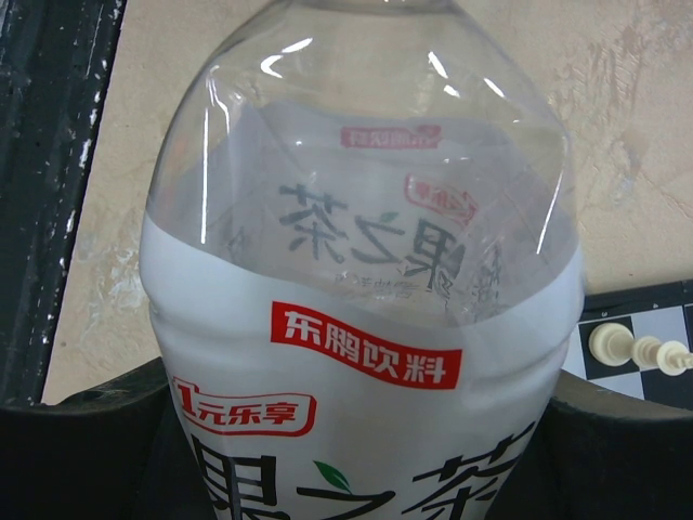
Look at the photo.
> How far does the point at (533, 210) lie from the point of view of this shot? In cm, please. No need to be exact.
29 cm
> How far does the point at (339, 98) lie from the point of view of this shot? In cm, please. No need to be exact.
27 cm
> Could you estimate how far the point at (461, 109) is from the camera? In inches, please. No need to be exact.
11 in
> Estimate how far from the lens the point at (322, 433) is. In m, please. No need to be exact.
0.06 m
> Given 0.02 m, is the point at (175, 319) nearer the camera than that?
no
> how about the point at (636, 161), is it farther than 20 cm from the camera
yes
